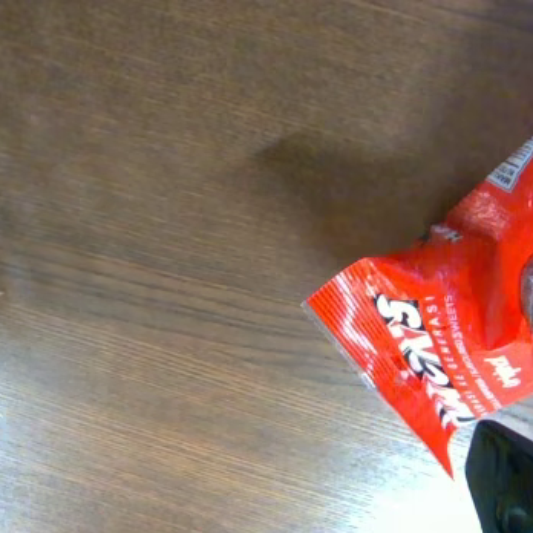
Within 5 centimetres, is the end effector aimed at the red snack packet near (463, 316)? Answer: No.
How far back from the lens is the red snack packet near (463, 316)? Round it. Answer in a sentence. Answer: I'd say 18 centimetres.
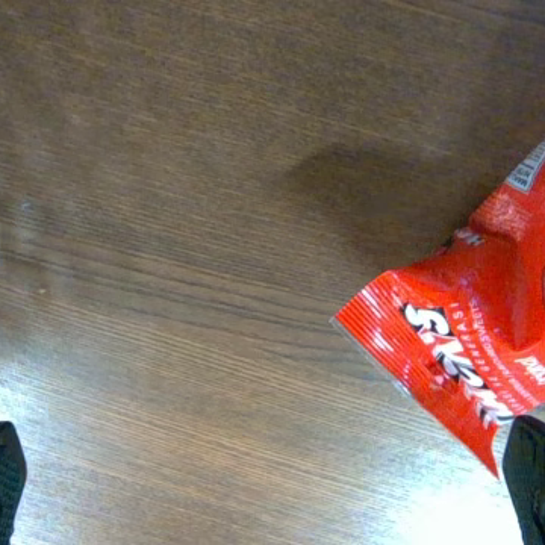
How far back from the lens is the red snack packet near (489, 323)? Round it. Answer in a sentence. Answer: I'd say 18 centimetres.
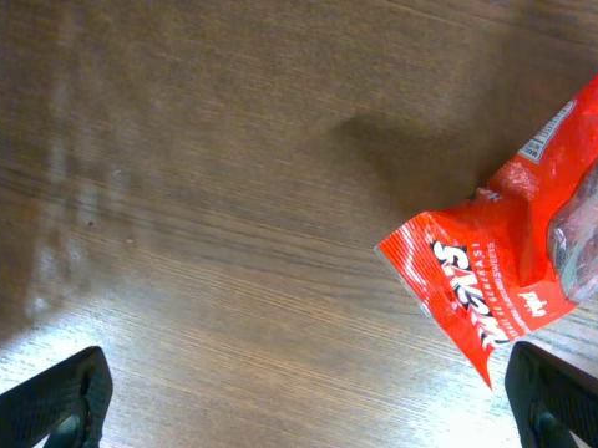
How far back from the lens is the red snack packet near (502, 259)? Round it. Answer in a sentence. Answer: I'd say 19 centimetres.
